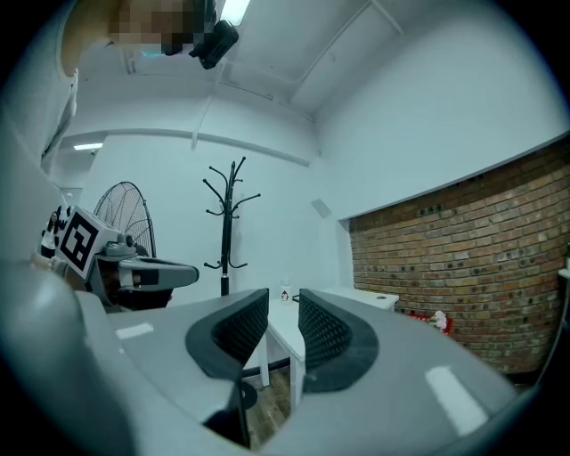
Input: what is distance of the small white cup at (286, 292) to the camera
[cm] Answer in JSON.
Output: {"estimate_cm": 78.2}
Input: How far off is the small white cup at (286, 292) from the spot at pixel (301, 232) in cm? Answer in JSON.
Output: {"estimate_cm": 58.3}
Input: What's the depth to the spot at pixel (265, 285) in cm? Answer in JSON.
Output: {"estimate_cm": 97.7}
Input: Say the depth of the spot at pixel (301, 232). [cm] Answer in JSON.
Output: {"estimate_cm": 122.3}
Input: am i right that the spot at pixel (199, 230) is further from camera than the spot at pixel (257, 147)
Answer in JSON.
Output: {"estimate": false}
Input: Estimate the camera's range to the spot at pixel (210, 206). [cm] Answer in JSON.
Output: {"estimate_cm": 92.7}
